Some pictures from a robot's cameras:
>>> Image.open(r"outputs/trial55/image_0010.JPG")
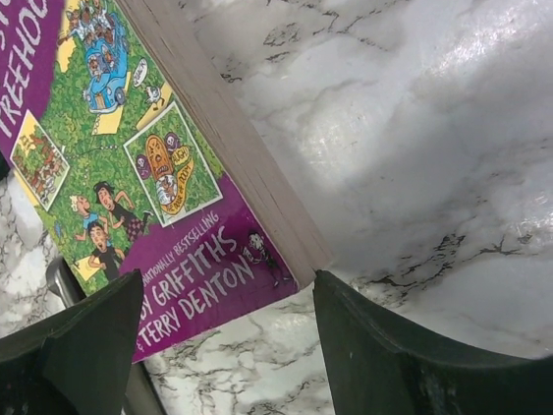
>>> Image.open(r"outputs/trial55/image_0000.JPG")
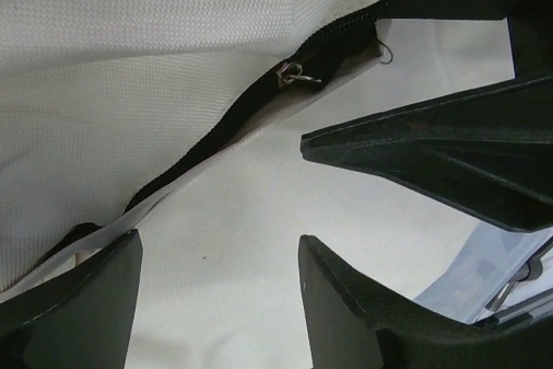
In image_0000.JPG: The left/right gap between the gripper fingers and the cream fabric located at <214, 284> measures 5 millimetres left.
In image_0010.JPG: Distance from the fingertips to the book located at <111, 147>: 76 millimetres.
